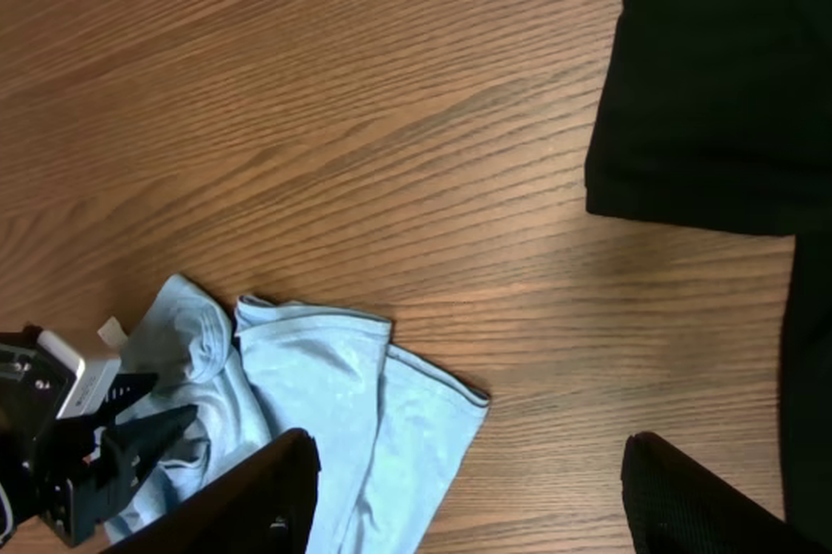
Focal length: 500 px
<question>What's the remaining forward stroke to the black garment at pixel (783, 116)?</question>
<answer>The gripper's remaining advance to be level with the black garment at pixel (783, 116) is 19.0 centimetres.</answer>
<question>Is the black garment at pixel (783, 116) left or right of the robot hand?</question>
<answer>Relative to the end effector, the black garment at pixel (783, 116) falls on the right.</answer>
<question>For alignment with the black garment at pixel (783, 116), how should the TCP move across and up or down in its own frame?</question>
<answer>In the end effector's frame, pointing the fingers straight at the black garment at pixel (783, 116) calls for a shift of 15.8 centimetres right and 4.0 centimetres up.</answer>
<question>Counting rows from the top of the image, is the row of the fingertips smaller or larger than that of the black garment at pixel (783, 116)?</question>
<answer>The row number is larger for the fingertips.</answer>
